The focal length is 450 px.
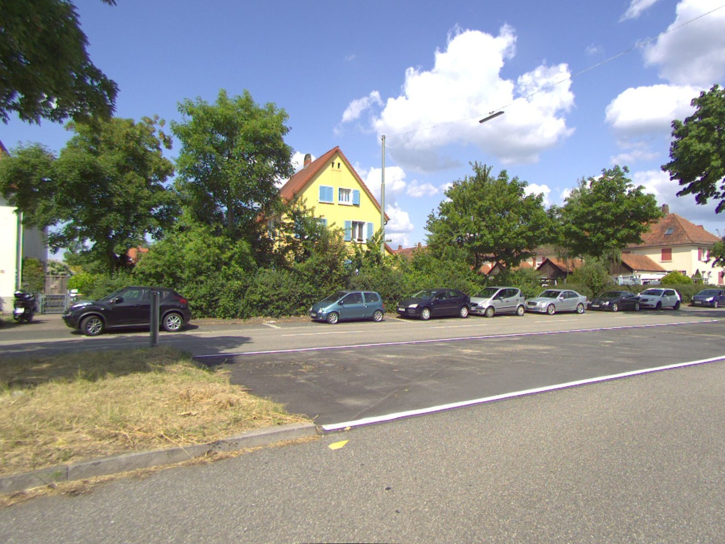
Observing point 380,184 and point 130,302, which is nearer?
point 130,302

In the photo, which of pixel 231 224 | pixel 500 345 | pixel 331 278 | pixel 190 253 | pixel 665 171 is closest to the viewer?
pixel 500 345

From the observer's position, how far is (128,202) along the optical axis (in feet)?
59.1

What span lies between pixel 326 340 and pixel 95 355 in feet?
17.9

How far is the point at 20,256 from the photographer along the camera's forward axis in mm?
23851

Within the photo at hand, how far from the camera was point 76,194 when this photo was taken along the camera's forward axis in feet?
55.8

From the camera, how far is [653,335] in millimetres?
12190

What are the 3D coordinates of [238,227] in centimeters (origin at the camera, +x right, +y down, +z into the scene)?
(-581, -199, 2065)

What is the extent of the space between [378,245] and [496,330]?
1325cm

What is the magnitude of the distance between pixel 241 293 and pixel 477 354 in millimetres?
13123

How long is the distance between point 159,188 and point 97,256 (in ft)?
16.4

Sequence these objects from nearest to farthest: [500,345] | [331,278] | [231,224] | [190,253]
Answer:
[500,345]
[190,253]
[231,224]
[331,278]

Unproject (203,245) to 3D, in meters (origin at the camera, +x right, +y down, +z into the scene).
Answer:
(-6.93, -1.13, 19.26)

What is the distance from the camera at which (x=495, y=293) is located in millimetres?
24586

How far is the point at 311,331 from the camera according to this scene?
1378 cm

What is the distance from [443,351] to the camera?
358 inches

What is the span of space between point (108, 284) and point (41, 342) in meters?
6.25

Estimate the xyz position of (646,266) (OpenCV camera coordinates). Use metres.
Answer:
(34.40, -0.64, 54.94)

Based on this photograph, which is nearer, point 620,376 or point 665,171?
point 620,376

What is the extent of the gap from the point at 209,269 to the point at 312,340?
9319 millimetres

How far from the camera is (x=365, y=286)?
22.6 m

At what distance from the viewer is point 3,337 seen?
1320 cm

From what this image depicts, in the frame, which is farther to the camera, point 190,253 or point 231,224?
point 231,224
